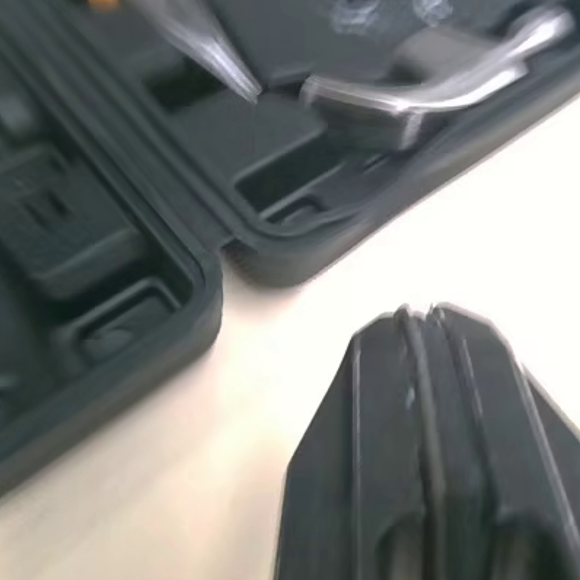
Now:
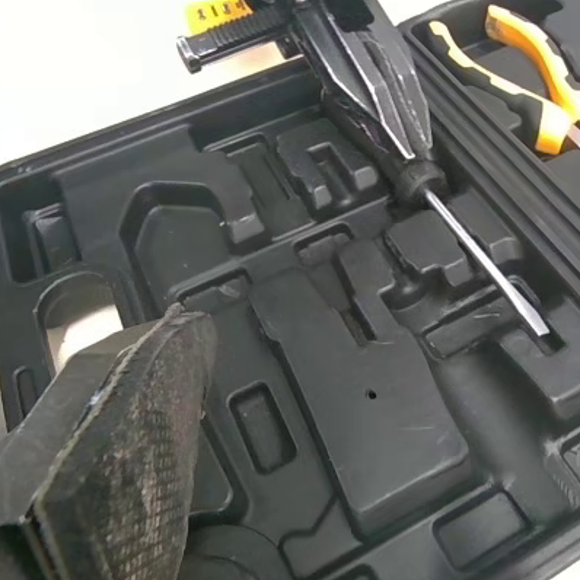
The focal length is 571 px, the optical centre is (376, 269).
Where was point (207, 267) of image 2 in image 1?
out of view
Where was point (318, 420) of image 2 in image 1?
out of view
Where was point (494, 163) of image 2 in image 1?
[8, 9]
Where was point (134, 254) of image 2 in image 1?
out of view
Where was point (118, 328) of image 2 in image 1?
out of view
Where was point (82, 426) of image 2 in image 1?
on the gripper
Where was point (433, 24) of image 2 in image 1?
out of view
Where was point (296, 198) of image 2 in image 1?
out of view
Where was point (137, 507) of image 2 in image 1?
on the gripper
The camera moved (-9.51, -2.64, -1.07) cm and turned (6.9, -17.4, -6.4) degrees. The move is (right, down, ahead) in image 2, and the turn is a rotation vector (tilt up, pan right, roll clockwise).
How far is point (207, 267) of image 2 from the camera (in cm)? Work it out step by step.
Same point in image 1: out of view, so can't triangulate
Depth: about 21.9 cm
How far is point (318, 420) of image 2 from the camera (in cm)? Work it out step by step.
Same point in image 1: out of view, so can't triangulate
Depth: about 17.4 cm
